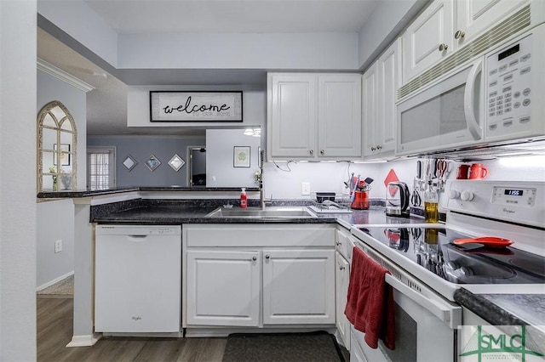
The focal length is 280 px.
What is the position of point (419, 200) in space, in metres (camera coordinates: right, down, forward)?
(1.07, 0.14, 2.02)

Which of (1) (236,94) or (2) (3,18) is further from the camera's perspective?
(1) (236,94)

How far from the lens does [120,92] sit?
390 cm

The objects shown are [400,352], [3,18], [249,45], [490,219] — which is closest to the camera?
[3,18]

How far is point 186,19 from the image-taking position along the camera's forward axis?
7.00ft

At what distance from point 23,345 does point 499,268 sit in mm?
1323

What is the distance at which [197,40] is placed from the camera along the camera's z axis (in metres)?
2.31

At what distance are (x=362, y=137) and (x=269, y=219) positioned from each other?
1.11 meters

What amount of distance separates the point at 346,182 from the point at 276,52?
1332 millimetres

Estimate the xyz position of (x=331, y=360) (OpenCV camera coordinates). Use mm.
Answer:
(376, 1143, 1756)

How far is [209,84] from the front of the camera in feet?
8.75

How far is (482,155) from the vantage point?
1.40 m

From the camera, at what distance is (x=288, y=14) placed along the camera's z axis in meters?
2.07

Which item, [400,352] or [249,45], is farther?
[249,45]

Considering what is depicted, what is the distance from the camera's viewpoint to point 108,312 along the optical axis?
1956 millimetres

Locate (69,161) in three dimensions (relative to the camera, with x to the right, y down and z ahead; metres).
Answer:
(-2.54, -0.25, 3.46)

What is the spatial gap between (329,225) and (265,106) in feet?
4.43

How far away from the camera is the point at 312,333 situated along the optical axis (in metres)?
2.03

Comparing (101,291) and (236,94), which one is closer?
(101,291)

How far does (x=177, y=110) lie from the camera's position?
265 cm

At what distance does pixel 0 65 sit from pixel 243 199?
203cm

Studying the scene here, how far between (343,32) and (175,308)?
2.53 m

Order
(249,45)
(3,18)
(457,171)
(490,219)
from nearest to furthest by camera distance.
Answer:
(3,18)
(490,219)
(457,171)
(249,45)
